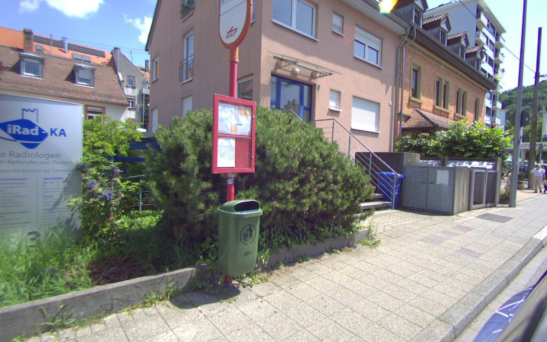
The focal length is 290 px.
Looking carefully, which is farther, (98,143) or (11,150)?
(98,143)

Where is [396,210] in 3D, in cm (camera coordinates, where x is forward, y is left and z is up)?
(770, -326, -101)

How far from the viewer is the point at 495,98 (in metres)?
51.4

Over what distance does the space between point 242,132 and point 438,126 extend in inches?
504

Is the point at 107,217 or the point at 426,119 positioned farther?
the point at 426,119

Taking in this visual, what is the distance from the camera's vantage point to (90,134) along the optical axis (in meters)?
6.06

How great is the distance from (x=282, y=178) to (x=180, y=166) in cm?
141

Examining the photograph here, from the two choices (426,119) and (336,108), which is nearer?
(336,108)

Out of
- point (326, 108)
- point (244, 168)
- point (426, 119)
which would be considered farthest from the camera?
point (426, 119)

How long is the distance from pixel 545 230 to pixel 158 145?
8339 mm

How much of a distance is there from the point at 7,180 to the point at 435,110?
60.9ft

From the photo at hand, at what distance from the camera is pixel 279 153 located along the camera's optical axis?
356cm

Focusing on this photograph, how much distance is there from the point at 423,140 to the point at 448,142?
4.32 ft

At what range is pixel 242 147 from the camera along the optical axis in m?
3.07

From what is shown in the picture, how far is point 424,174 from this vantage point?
328 inches

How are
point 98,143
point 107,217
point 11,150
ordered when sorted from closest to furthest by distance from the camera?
1. point 11,150
2. point 107,217
3. point 98,143

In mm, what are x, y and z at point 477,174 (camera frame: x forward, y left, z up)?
(10510, -7377, -132)

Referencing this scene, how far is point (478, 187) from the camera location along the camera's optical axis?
411 inches

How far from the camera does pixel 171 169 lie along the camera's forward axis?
330cm

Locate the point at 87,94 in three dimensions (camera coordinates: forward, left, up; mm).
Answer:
(20627, 13361, 5295)

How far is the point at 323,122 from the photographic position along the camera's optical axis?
10550 mm

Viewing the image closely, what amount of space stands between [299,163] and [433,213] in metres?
5.80

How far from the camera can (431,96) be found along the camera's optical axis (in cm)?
1635
